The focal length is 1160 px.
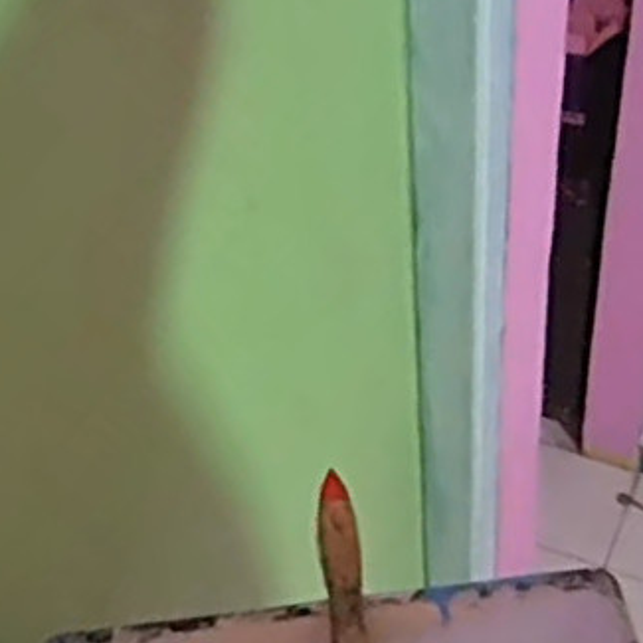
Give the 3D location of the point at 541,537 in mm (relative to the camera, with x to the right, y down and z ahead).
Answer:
(500, 491, 2627)

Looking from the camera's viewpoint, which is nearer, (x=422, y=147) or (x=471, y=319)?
(x=422, y=147)

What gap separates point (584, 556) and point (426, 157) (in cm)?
184.6

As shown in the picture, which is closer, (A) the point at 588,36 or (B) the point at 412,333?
(B) the point at 412,333

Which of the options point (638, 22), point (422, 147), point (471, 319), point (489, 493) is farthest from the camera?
point (638, 22)

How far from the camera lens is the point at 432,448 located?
126.8 centimetres

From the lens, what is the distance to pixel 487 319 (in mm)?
1162

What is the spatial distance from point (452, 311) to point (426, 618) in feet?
1.975

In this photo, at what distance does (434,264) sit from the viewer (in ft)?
3.652

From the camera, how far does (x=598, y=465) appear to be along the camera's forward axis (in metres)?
2.780

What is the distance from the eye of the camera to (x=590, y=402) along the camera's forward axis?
2.802 m

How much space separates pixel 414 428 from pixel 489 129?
0.370 metres

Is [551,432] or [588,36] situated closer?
[588,36]

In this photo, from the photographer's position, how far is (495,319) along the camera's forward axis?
3.778 feet

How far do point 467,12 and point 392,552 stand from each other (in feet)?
2.031

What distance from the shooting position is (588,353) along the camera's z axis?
2729 mm

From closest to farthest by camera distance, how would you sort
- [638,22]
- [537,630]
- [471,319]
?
[537,630] < [471,319] < [638,22]

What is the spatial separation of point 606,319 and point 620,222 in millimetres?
242

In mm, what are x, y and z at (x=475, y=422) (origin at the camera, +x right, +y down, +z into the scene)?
(167, 109, 1255)

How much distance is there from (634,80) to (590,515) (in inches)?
39.58

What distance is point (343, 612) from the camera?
573 mm

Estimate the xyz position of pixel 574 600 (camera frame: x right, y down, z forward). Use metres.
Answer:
(0.128, 0.141, 0.581)

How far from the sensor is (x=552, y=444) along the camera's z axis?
2.805 m
